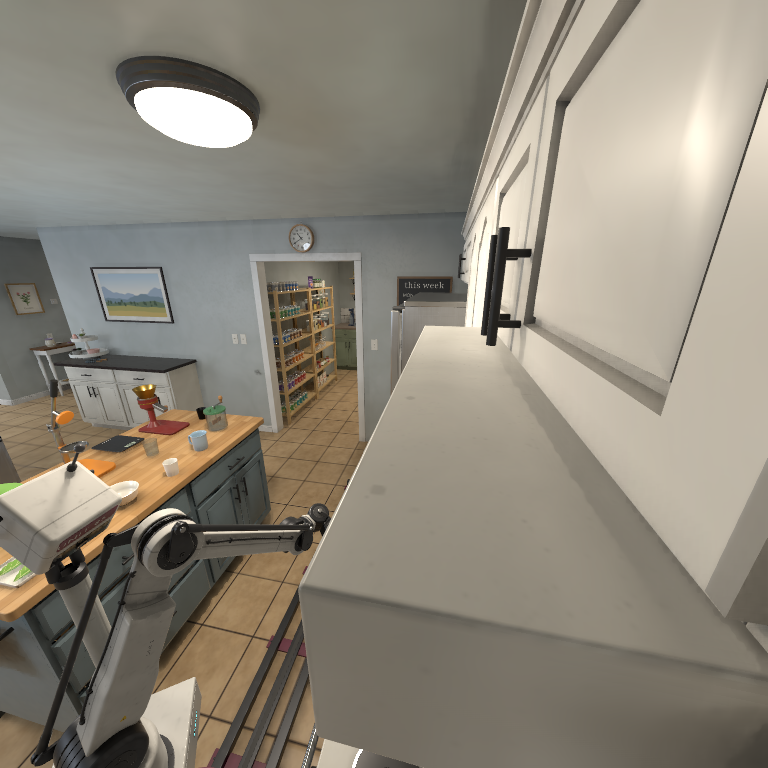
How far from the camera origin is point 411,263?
3019mm

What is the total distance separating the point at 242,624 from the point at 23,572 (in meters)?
1.113

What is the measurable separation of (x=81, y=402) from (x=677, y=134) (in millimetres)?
5477

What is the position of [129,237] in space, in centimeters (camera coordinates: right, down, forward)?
(-288.4, -166.0, 351.2)

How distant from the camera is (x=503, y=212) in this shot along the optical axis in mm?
594

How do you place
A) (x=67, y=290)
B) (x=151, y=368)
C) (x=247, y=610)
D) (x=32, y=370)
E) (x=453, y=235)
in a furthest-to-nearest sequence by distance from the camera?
(x=32, y=370)
(x=67, y=290)
(x=151, y=368)
(x=453, y=235)
(x=247, y=610)

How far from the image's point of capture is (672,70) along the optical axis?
14.2 cm

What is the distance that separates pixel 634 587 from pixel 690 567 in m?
0.029

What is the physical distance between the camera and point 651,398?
15.0 centimetres

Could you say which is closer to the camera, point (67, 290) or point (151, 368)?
point (151, 368)

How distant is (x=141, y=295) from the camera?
146.35 inches

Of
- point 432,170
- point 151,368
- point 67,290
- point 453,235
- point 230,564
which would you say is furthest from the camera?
point 67,290

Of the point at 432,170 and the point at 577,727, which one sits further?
the point at 432,170

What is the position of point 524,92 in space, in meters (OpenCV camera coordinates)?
(0.210, -0.436, 0.464)

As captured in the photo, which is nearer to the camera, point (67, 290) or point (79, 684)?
point (79, 684)

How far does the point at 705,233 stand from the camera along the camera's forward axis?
0.404 feet

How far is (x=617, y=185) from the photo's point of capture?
0.601ft

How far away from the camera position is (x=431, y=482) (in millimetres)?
200

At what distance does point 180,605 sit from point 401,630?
2.152 meters

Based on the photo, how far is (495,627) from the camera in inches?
4.67

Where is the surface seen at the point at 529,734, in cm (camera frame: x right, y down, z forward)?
(6.3, 15.1, 13.4)

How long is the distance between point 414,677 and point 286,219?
360.9 cm

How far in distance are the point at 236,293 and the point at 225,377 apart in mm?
1066
